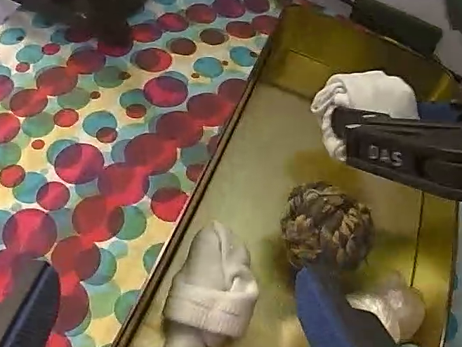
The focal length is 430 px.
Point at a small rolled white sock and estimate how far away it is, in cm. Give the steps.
Pixel: (210, 298)
Edges: (170, 284), (252, 312)
Apparent span = √((252 − 170)² + (312 − 284)²) = 87 px
True span ≈ 4.2 cm
Depth = focal length × true span ÷ apparent span = 430 × 4.2 ÷ 87 = 20.8 cm
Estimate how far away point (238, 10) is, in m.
0.40
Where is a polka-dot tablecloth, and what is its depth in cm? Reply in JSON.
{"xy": [15, 150], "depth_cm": 28.6}
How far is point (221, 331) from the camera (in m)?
0.19
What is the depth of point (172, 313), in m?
0.20
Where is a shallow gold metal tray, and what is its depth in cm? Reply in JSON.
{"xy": [440, 228], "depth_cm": 23.4}
